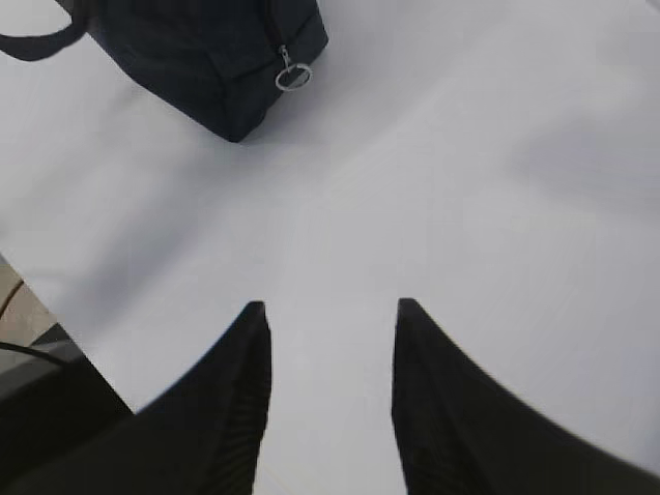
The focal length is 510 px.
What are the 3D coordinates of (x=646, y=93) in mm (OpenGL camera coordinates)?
(282, 138, -452)

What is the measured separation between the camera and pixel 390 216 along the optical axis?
1.414 feet

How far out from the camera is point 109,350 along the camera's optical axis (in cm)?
41.4

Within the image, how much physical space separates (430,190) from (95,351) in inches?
11.99

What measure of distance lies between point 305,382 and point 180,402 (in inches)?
13.22

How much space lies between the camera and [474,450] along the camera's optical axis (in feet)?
0.215

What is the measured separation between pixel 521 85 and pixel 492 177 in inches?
3.65

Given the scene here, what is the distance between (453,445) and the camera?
0.224 feet

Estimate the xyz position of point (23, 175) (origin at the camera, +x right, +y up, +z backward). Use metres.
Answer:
(-0.266, 0.063, -0.444)

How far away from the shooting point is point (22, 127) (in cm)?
45.2

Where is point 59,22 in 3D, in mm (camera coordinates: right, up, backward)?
(-252, 210, -472)

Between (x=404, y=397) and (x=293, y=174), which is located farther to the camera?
(x=293, y=174)

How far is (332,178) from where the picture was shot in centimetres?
43.9

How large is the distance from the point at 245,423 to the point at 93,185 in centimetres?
40.9

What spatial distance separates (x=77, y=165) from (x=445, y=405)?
448 millimetres

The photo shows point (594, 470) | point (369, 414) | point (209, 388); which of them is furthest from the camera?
point (369, 414)

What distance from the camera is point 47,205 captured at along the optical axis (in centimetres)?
43.9

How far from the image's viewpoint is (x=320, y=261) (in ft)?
1.392

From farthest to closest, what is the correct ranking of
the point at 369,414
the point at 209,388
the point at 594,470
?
the point at 369,414 > the point at 209,388 > the point at 594,470

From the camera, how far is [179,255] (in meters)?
0.428

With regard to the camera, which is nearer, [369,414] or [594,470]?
[594,470]

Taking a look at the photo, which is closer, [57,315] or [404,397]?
[404,397]

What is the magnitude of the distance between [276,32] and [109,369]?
287 millimetres
